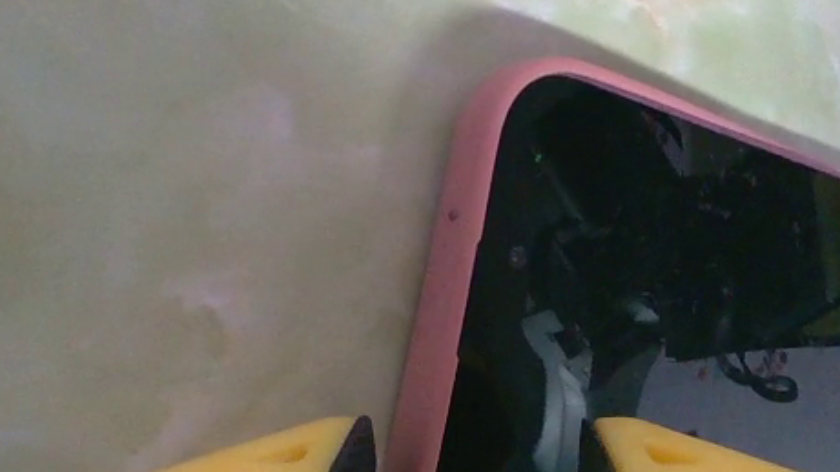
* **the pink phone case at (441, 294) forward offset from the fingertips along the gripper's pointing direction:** 0.4 in
